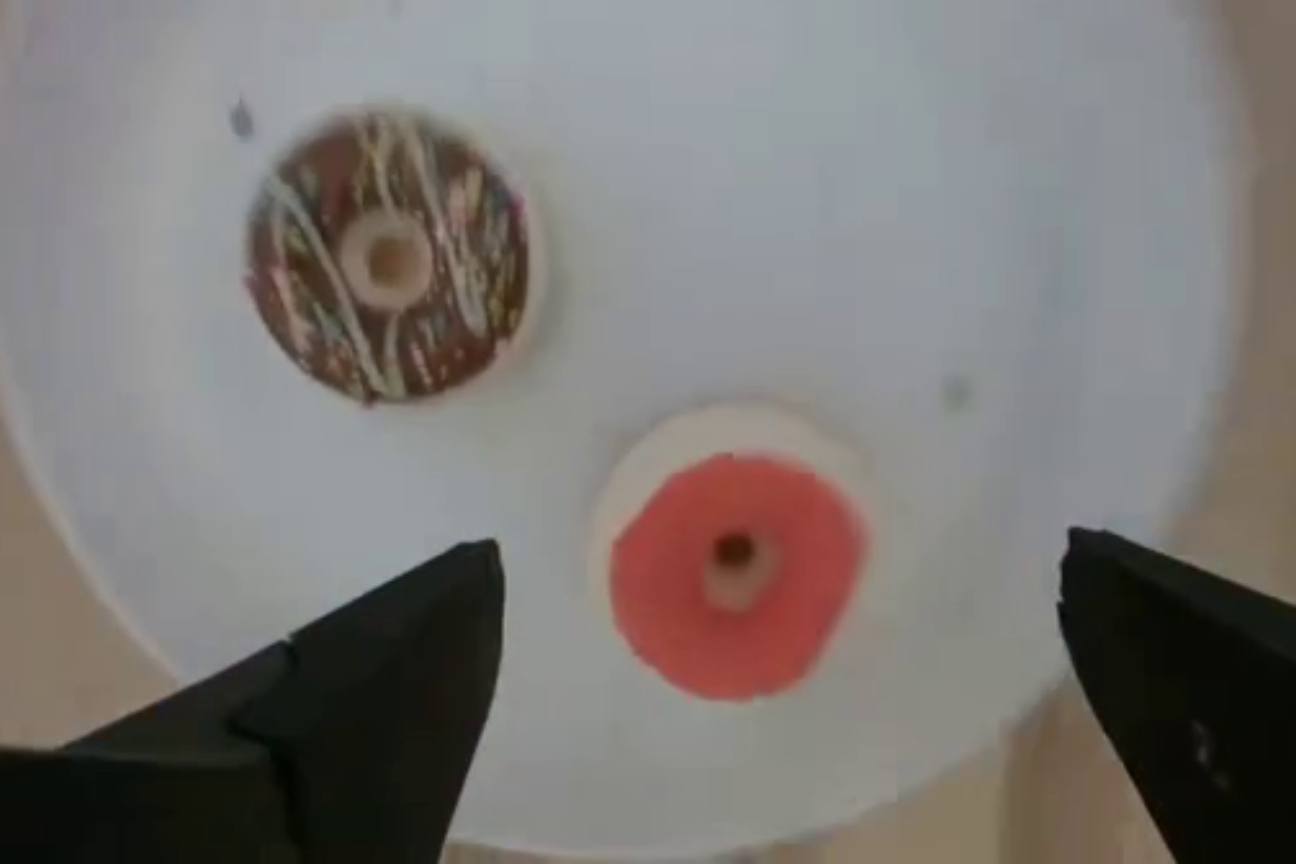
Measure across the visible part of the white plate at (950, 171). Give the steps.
Physical size ≈ 19.0 cm
Opposite edges: (1, 399), (1215, 399)
Apparent size = 1215 - 1 = 1214 px
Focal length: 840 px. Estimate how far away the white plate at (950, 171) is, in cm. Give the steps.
Distance = focal length * physical size / apparent size = 840 * 19.0 / 1214 = 13.1 cm
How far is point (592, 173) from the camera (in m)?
0.139
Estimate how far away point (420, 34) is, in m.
0.133
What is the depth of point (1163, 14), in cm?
11.8
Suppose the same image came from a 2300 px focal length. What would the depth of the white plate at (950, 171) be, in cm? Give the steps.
Distance = focal length * physical size / apparent size = 2300 * 19.0 / 1214 = 36.0 cm
